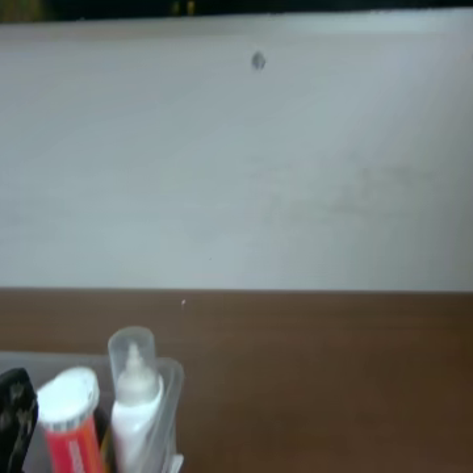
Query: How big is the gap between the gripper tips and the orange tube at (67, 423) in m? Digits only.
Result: 0.181
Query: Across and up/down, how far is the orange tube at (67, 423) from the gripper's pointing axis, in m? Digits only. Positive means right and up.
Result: [-0.095, -0.120]
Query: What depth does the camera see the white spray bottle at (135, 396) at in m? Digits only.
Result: 0.291
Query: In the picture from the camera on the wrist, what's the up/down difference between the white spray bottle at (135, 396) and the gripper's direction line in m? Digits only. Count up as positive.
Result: -0.150
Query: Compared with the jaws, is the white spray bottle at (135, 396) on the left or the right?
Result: left
